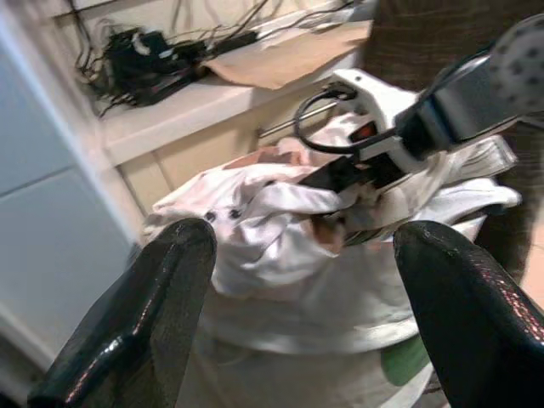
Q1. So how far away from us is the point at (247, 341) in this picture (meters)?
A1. About 0.345 m.

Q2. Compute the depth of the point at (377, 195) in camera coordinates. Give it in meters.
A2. About 0.346 m.

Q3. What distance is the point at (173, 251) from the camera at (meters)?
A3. About 0.075 m.

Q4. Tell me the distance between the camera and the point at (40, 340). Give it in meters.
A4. About 0.338 m.

